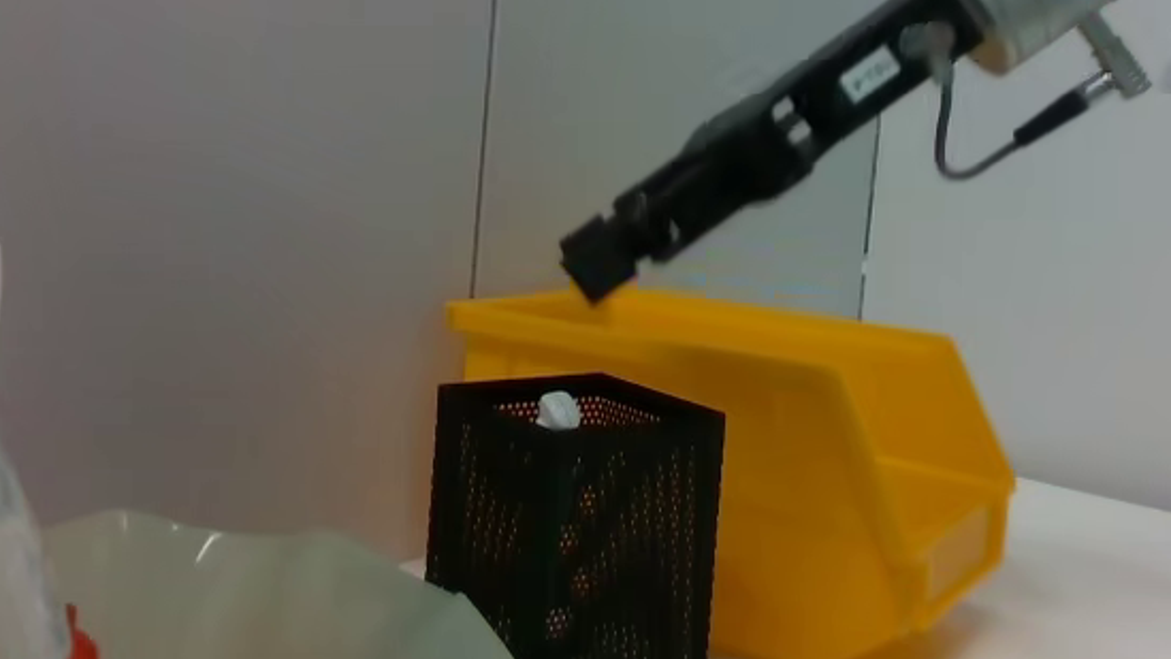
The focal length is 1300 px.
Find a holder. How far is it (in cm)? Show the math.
Position in the image: (576, 540)
Edges: (430, 531), (713, 551)
Size in the image = √((713 - 430)² + (551 - 531)²) = 284 px
Physical size ≈ 9.5 cm
Distance from the camera = focal length · physical size / size in the image = 1300 · 9.5 / 284 = 43.5 cm
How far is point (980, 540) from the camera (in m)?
0.548
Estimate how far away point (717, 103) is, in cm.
75.6
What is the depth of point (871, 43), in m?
0.409
